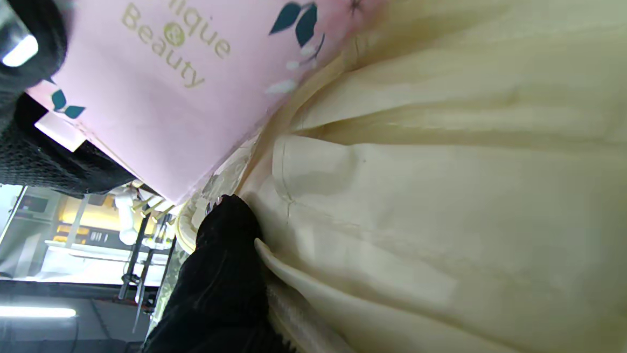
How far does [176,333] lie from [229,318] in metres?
0.01

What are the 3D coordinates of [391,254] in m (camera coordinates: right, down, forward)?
(0.017, 0.017, 0.064)

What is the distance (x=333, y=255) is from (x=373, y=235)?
1.1 cm

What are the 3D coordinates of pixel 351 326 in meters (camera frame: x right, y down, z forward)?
(0.008, 0.033, 0.064)

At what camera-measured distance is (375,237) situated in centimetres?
6.8

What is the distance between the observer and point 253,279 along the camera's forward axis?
68 millimetres

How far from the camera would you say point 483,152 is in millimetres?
62

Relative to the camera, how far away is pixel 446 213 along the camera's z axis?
62mm

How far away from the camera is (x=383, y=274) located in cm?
6.4

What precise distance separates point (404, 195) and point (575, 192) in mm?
29

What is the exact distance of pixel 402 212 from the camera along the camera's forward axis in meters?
0.07

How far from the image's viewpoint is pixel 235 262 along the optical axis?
2.73 inches

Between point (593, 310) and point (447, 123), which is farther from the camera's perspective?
point (447, 123)

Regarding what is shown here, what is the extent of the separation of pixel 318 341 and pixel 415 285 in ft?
0.08

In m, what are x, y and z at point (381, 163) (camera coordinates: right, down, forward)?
(0.017, -0.003, 0.073)

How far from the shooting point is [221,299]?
0.200 feet

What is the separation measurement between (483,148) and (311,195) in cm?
4.3

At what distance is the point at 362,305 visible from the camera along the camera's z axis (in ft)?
0.21

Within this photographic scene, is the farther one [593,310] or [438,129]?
[438,129]
